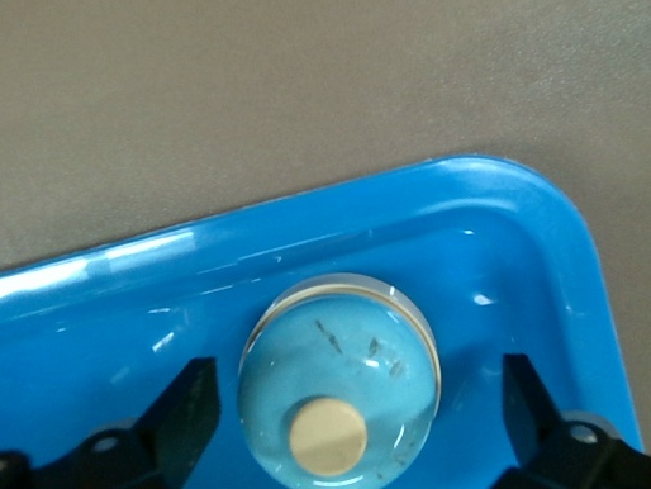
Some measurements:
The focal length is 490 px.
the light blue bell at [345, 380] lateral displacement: 0.2 centimetres left
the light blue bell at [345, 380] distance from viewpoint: 12.9 centimetres
